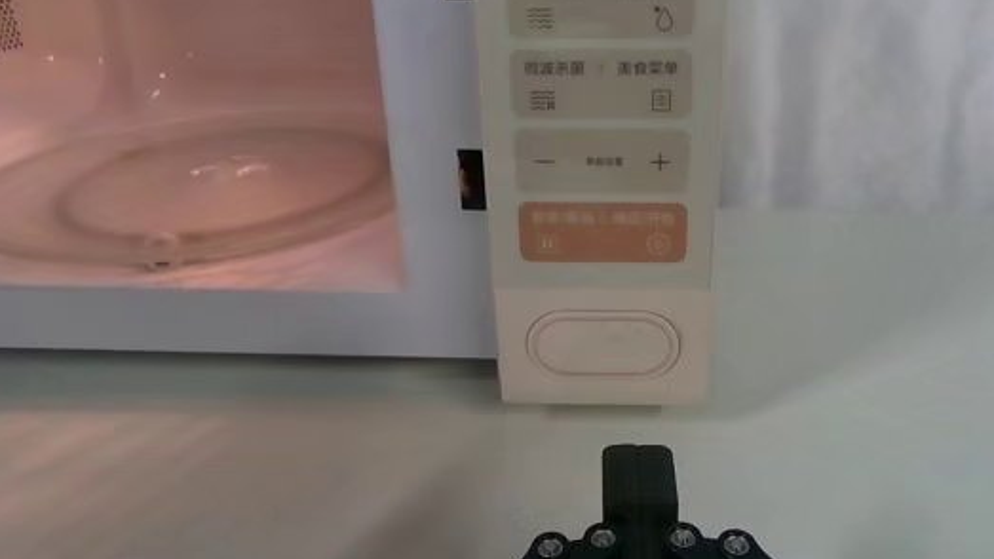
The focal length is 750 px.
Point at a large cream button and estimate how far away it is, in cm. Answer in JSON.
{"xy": [601, 345], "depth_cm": 28.1}
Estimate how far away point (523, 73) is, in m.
0.242
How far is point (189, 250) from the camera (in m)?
0.335
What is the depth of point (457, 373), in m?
0.332
